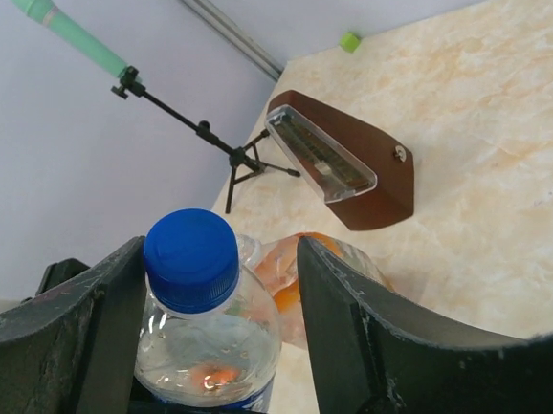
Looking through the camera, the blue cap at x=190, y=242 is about 0.13 meters away.
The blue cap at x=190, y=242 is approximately 0.03 meters in width.
